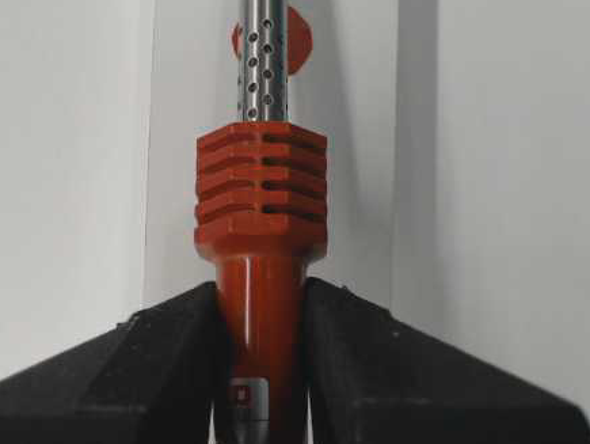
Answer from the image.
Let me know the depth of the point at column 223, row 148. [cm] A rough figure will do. 15
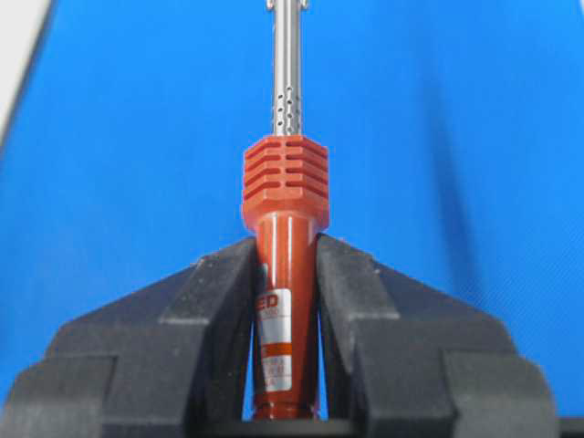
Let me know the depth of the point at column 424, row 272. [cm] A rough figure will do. 24
